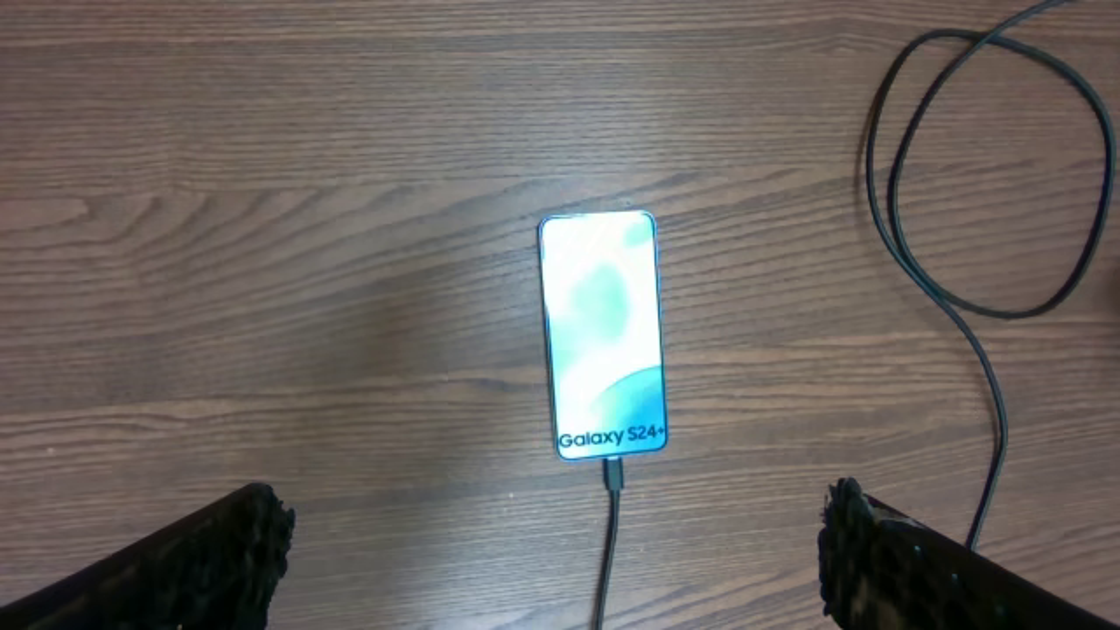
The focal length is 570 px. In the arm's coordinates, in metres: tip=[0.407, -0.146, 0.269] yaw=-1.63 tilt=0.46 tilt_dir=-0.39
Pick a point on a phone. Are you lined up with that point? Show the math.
Phone: pixel (601, 282)
Where the gripper would land: (490, 358)
Error right in the picture ≈ 0.070 m
Error up in the picture ≈ 0.050 m
Picture right, in the arm's axes = (cos(yaw), sin(yaw)) = (cos(-1.63), sin(-1.63)) = (-0.059, -0.998)
Picture up, in the arm's axes = (-sin(yaw), cos(yaw)) = (0.998, -0.059)
Move = error right × picture right + error up × picture up = 0.070 × (-0.059, -0.998) + 0.050 × (0.998, -0.059) = (0.046, -0.073) m
Target = tip + move = (0.407, -0.146) + (0.046, -0.073) = (0.453, -0.219) m
Distance to move = √(0.046² + (-0.073)²) = 0.086 m
Lined up (within 0.02 m)? 0.086 ≥ 0.02, so no
